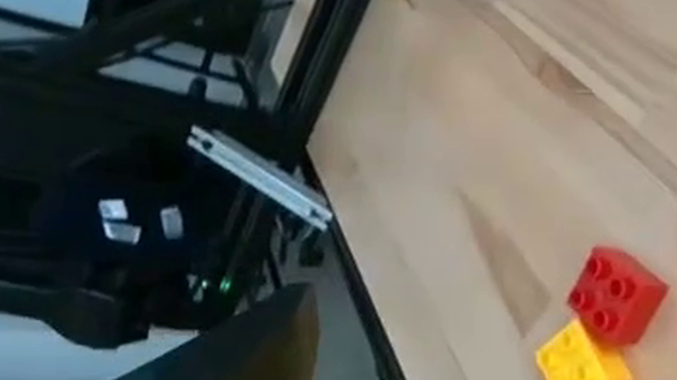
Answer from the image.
Query: Which sits closer to the camera, the spot at pixel 259,51 or the red brick @ 616,294, in this frame?
Result: The red brick @ 616,294.
Query: Tell me the distance from the viewpoint to the spot at pixel 315,201. [centimeters]
Result: Roughly 57.2 centimetres.
Query: Pick the nearer of the spot at pixel 359,164 and the spot at pixel 431,207.
Result: The spot at pixel 431,207.
